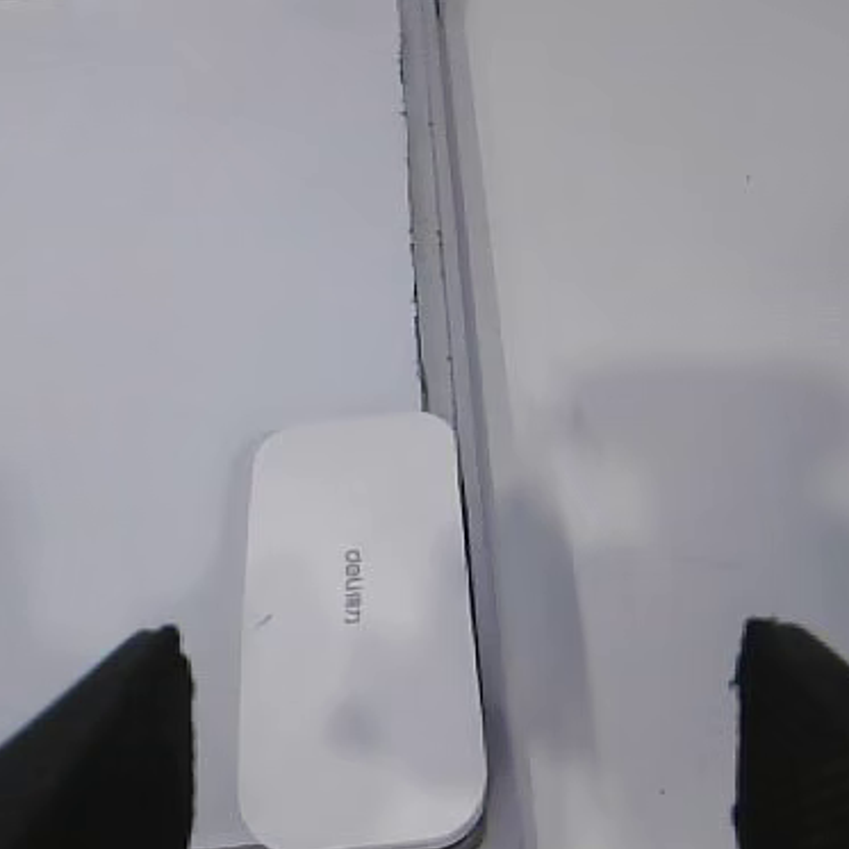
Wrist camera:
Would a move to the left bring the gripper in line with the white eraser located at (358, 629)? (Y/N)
Y
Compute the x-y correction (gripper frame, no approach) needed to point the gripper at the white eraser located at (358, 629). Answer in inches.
left: 0.9, then down: 3.4
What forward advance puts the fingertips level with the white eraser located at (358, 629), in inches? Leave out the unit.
5.8
